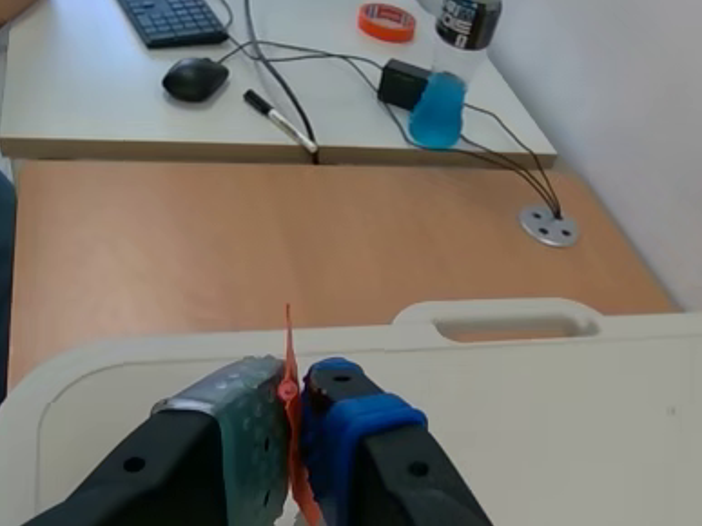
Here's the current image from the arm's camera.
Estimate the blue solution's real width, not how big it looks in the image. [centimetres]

6 cm

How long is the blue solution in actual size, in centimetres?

9 cm

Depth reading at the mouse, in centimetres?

85 cm

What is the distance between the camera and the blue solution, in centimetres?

88 cm

